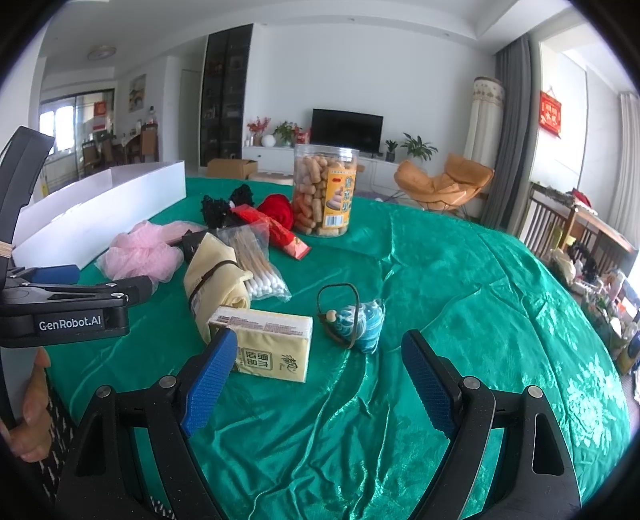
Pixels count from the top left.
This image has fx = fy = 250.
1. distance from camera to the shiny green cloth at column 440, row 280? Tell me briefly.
About 32.8 centimeters.
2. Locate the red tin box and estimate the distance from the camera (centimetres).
I can't answer that: there isn't a red tin box in the photo.
